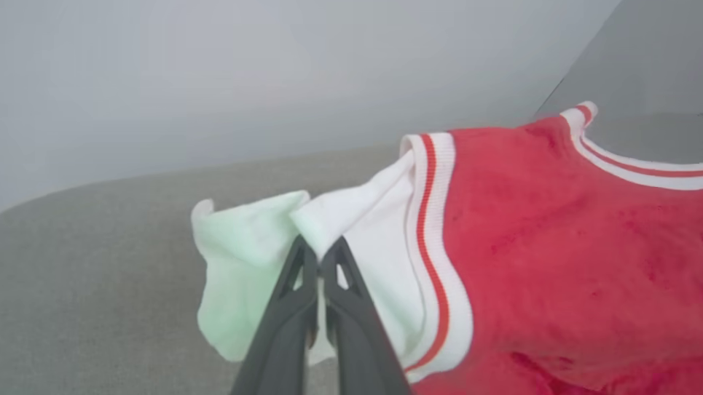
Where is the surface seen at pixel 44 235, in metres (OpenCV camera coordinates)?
(-0.301, 0.038, 0.323)

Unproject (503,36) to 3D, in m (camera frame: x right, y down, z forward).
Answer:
(0.231, -0.246, 0.544)

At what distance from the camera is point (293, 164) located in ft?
1.313

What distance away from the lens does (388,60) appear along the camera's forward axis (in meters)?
0.538

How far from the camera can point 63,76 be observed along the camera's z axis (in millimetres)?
429

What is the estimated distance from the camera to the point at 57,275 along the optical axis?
30.5 cm

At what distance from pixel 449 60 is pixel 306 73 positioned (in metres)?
0.225

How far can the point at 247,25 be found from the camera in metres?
0.438

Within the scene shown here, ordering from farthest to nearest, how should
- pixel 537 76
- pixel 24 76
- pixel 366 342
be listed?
pixel 537 76 > pixel 24 76 > pixel 366 342

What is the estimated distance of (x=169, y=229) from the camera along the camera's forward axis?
0.340 m

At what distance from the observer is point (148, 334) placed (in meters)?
0.288

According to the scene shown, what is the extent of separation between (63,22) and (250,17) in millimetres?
219

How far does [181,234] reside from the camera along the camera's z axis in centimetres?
33.9

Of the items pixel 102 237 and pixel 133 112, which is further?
pixel 133 112

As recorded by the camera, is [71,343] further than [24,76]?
No

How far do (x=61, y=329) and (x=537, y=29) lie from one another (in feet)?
2.286

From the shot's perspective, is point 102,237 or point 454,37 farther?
point 454,37

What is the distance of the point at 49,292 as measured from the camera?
0.971 ft

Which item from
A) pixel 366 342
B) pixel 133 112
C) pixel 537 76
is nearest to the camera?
pixel 366 342

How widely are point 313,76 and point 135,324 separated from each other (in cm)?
40.0

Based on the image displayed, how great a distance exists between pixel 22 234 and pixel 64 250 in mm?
52

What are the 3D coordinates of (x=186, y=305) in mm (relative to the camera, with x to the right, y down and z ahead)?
(-144, 95, 305)

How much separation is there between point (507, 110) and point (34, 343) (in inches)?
30.00
